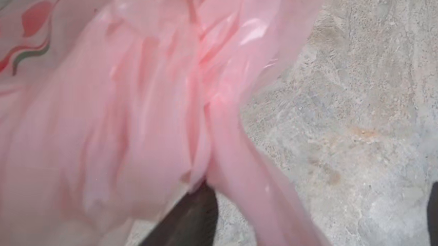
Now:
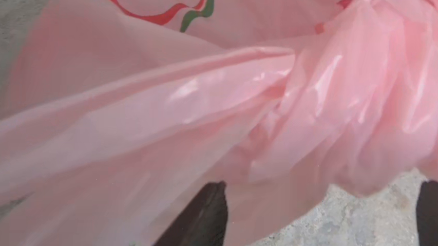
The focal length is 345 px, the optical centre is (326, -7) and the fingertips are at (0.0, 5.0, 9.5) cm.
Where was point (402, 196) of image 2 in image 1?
[334, 172]
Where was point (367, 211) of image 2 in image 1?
[302, 193]
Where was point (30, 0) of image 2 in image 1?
out of view
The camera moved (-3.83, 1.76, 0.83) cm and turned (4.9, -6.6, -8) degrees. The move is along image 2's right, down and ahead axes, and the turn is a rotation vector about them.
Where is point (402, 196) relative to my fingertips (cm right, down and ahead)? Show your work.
In image 1: (334, 172)
Lens distortion: small
Corrected for the turn = (334, 172) rotated by (-4.9, 6.6, 8) degrees = (347, 214)
Disparity in x = 347 - 402 = -55 px
Pixels from centre = 347 - 326 = 21 px
Depth = (focal length · move right - pixels from centre · move ahead) / disparity = (345 · (-3.83) - 21 · 0.83) / (-55) = (-1321.35 - 17.43) / (-55) = -1338.78 / (-55) = 24.3 cm
Right of the camera ≈ 5.4 cm
Down from the camera ≈ 13.3 cm
Offset = (right, down, depth) - fingertips = (5.4, 13.3, 24.3) - (0.0, 5.0, 9.5) = (5.4, 8.3, 14.8) cm
Would closing now pinch that exact spot? no
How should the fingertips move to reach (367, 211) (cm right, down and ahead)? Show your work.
In image 1: (302, 193)
Lens distortion: small
Corrected for the turn = (302, 193) rotated by (-4.9, 6.6, 8) degrees = (310, 230)
Disparity in x = 310 - 367 = -57 px
Pixels from centre = 310 - 326 = -16 px
Depth = (focal length · move right - pixels from centre · move ahead) / disparity = (345 · (-3.83) - (-16) · 0.83) / (-57) = (-1321.35 - (-13.28)) / (-57) = -1308.07 / (-57) = 22.9 cm
Right of the camera ≈ 2.7 cm
Down from the camera ≈ 13.5 cm
Offset = (right, down, depth) - fingertips = (2.7, 13.5, 22.9) - (0.0, 5.0, 9.5) = (2.7, 8.5, 13.4) cm
Would closing now pinch that exact spot? no
